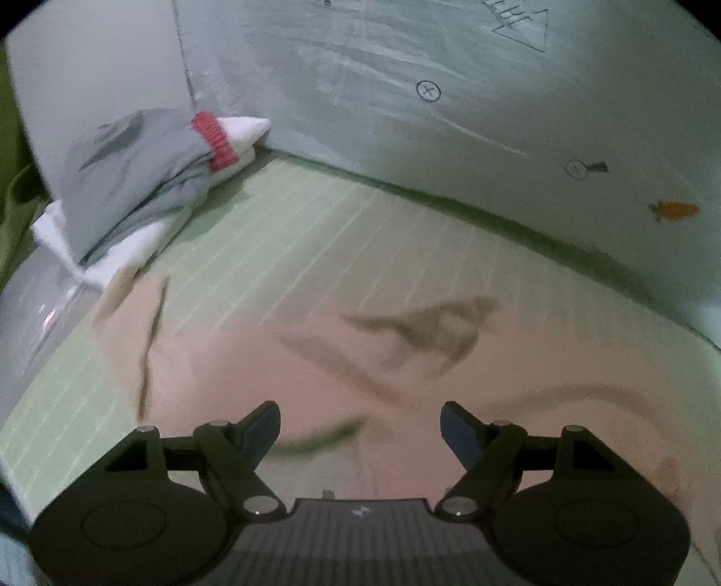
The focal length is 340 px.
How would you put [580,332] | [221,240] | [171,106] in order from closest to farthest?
[580,332] → [221,240] → [171,106]

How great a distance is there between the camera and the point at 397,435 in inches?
10.03

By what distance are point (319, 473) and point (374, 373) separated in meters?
0.099

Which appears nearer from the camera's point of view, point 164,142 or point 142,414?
point 142,414

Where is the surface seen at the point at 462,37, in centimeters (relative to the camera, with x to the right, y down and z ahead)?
(10.5, -28.7, 24.2)

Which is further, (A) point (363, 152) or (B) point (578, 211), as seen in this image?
(A) point (363, 152)

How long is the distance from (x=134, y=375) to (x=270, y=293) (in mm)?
165

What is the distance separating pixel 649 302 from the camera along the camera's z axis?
0.377 meters

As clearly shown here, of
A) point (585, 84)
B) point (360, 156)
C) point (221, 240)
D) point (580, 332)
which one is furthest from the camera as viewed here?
point (360, 156)

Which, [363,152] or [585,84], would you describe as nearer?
[585,84]

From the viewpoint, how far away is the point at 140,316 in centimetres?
31.4

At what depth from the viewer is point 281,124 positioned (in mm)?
482

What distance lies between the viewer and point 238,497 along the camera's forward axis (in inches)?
2.36

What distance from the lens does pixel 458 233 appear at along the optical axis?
0.428m

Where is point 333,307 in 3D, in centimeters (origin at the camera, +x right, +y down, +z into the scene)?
(-2.6, -1.1, 33.5)

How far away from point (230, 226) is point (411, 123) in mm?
270

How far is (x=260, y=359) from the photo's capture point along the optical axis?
0.292 metres

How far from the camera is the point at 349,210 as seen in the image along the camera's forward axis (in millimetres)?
446

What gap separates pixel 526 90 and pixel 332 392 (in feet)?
1.154

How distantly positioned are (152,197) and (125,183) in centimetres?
5.4

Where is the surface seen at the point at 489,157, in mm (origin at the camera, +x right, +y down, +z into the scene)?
(154, -191, 349)

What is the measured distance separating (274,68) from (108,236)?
0.338 meters

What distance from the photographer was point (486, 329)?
0.327m
